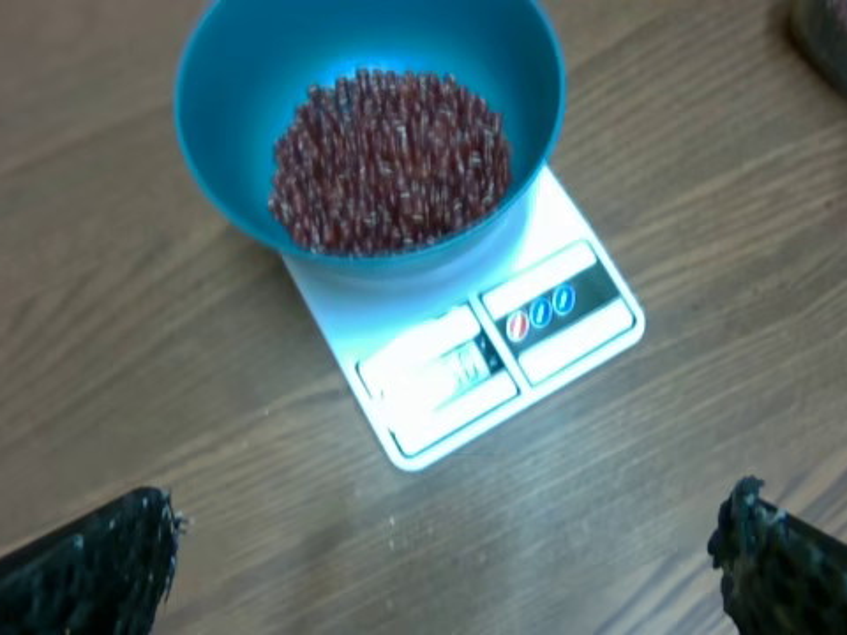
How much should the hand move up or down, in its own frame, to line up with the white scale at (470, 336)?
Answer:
0.067 m down
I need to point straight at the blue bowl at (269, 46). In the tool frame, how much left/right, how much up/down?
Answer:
0.092 m left; 0.069 m up
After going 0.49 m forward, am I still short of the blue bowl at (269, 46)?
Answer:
nope
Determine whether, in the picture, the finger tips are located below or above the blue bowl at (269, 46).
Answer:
below
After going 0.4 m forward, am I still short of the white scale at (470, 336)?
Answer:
nope
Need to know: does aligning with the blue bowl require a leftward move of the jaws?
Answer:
yep
